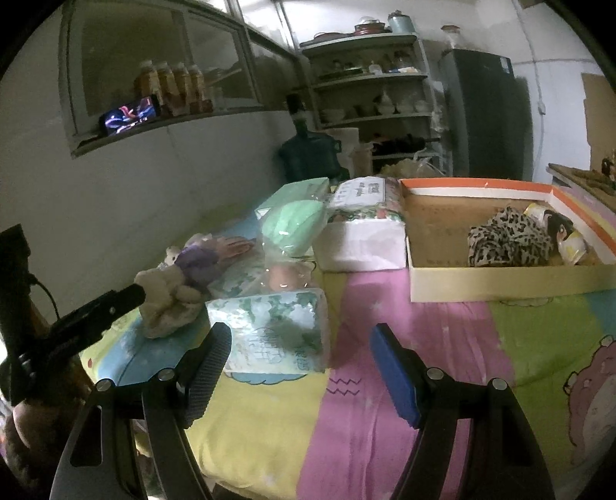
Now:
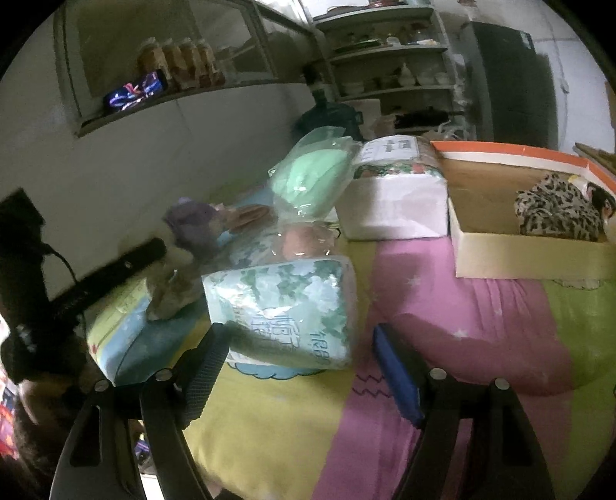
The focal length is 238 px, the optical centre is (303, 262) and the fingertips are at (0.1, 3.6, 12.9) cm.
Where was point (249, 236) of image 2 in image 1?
[239, 267]
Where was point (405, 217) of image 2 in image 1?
[371, 254]
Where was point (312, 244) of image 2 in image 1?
[293, 278]
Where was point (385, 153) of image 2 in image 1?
[355, 197]
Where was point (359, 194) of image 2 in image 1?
[331, 235]
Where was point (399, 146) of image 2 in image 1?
[368, 190]
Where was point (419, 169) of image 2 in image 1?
[382, 214]
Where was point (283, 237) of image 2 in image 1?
[270, 272]
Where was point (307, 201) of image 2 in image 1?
[289, 243]
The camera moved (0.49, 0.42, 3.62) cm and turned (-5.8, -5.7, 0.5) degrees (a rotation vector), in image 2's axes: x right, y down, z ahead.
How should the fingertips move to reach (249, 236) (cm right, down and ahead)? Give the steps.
In image 1: (239, 267)
Lens distortion: too large to triangulate
Estimated depth ≈ 19.4 cm
Right of the camera = (x - centre x) · depth / focal length = (249 - 303) · 19.4 / 238 = -4.4 cm
Down from the camera = (y - centre y) · depth / focal length = (236 - 262) · 19.4 / 238 = -2.1 cm
From the fingertips = (right, down, depth) - fingertips = (-4.4, -2.1, 19.4) - (0.1, 3.6, 12.9) = (-4.5, -5.7, 6.5) cm
Would the fingertips close on that exact spot? no
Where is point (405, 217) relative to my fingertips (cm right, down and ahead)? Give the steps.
In image 1: (371, 254)
Lens distortion: too large to triangulate
Estimated depth ≈ 15.8 cm
Right of the camera ≈ 7.4 cm
Down from the camera ≈ -3.2 cm
From the fingertips = (right, down, depth) - fingertips = (7.4, -3.2, 15.8) - (0.1, 3.6, 12.9) = (7.3, -6.8, 2.9) cm
Would the fingertips close on that exact spot? no
